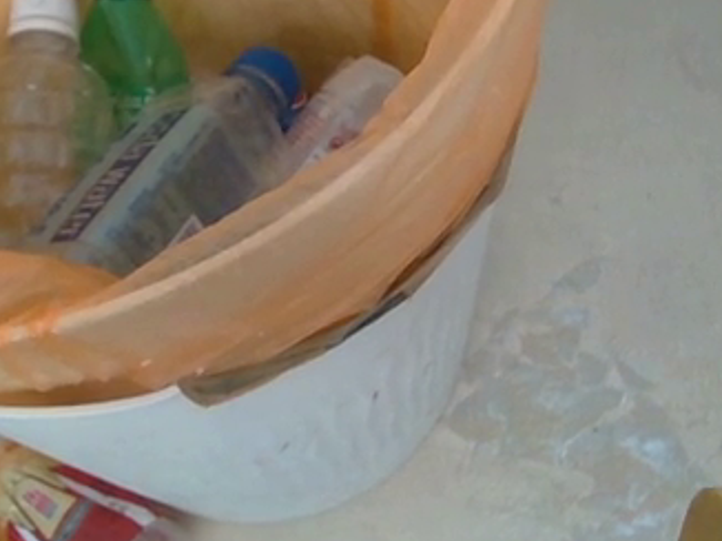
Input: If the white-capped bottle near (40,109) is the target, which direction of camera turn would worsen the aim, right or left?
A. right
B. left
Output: A
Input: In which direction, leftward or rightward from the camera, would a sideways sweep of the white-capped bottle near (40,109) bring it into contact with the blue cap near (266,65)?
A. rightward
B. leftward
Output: A
